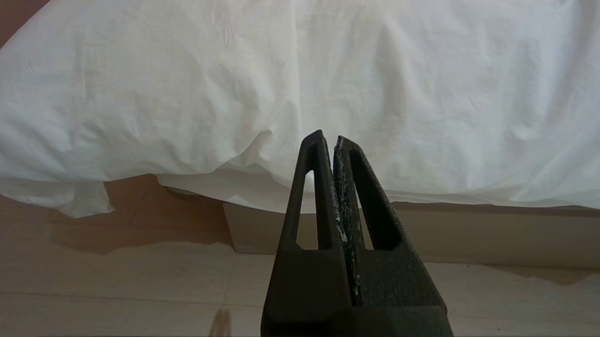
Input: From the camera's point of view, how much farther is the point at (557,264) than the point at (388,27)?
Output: About 396 mm
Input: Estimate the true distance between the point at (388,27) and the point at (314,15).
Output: About 86 mm
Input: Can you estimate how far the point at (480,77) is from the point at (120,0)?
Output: About 439 mm
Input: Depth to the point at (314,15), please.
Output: About 390 mm
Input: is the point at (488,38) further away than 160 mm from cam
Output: Yes
